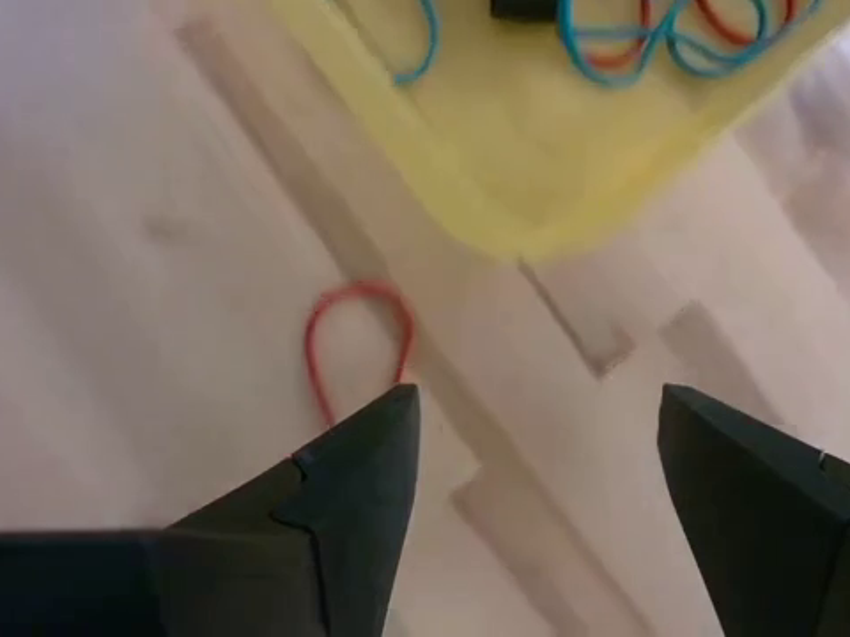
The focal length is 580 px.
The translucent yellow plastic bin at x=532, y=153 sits 3.9 in from the gripper's fingertips.
